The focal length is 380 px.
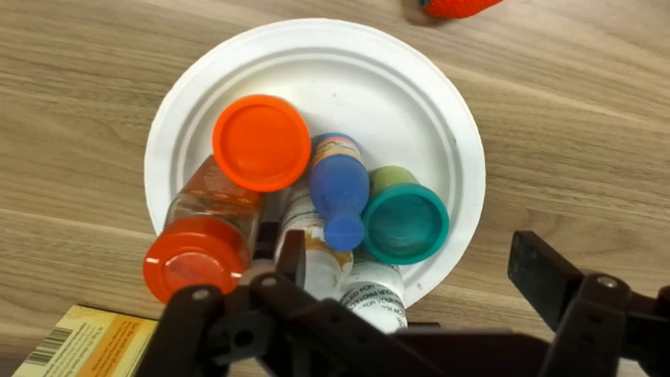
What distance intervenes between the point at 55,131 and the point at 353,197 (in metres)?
0.202

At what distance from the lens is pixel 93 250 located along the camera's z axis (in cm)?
28.4

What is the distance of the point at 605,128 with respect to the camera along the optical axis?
0.260m

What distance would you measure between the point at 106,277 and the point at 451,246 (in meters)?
0.259

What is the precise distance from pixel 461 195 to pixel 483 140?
0.135 feet

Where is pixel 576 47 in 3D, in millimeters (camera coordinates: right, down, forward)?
(149, -89, 239)

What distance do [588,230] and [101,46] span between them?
0.356m

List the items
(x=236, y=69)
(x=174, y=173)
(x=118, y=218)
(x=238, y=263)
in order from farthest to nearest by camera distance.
1. (x=118, y=218)
2. (x=174, y=173)
3. (x=236, y=69)
4. (x=238, y=263)

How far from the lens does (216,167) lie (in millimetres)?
225

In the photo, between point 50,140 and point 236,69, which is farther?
point 50,140

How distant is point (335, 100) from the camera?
24.6 cm

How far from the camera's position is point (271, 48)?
0.708 ft

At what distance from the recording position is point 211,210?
0.180m

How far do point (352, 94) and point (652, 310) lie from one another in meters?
0.183

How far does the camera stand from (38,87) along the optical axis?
0.237 metres

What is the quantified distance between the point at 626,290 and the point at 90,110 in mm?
286

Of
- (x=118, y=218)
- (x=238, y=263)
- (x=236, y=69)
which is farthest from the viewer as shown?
(x=118, y=218)

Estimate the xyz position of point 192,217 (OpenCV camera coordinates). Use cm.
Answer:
(-6.4, 1.2, 17.1)

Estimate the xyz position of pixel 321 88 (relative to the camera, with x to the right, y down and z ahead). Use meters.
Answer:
(-0.010, -0.065, 0.243)

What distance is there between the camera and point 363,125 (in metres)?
0.252

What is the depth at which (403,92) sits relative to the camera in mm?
235

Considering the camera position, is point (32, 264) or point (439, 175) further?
point (32, 264)

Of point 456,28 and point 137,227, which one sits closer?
point 456,28
